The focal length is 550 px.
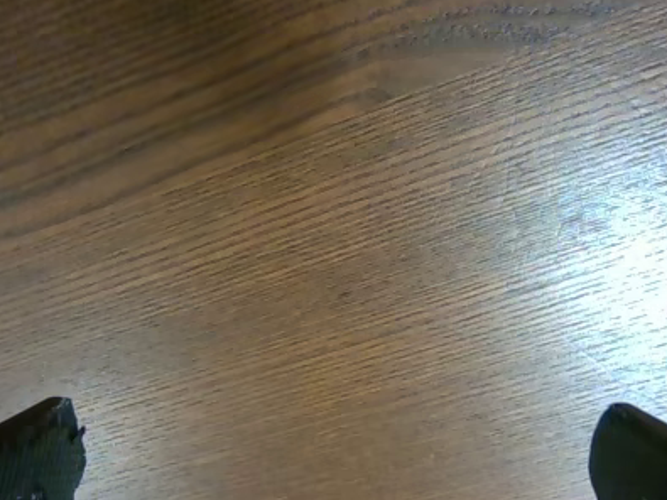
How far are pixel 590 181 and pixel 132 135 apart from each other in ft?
0.433

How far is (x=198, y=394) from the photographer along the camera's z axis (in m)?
0.195

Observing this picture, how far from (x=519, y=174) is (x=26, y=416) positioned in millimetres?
133

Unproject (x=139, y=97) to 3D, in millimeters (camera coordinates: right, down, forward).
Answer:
(-53, -42, 149)

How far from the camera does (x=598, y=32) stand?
139 millimetres

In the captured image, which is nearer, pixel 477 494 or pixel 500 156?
pixel 500 156

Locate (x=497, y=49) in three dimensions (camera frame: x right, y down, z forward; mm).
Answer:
(43, -53, 142)

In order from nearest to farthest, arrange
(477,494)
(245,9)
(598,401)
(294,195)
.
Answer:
(245,9)
(294,195)
(598,401)
(477,494)

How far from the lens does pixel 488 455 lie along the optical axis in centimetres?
20.6

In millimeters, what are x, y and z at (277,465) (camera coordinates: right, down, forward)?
(-21, 81, 210)

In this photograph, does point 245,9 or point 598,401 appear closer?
point 245,9

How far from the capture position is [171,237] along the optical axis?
0.167 metres

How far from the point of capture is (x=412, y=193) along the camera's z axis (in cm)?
16.0

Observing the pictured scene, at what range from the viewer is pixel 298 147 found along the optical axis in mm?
154

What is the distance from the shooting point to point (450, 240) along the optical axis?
0.167 meters

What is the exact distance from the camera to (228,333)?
18.3cm

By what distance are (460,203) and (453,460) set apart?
0.104m

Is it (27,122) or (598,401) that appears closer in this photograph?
(27,122)

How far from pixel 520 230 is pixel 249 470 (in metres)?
0.134

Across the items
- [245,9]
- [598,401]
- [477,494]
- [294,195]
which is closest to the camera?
[245,9]

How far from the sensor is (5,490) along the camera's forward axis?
0.248ft

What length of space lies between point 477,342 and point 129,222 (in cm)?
11.8

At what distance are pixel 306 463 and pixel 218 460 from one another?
33mm
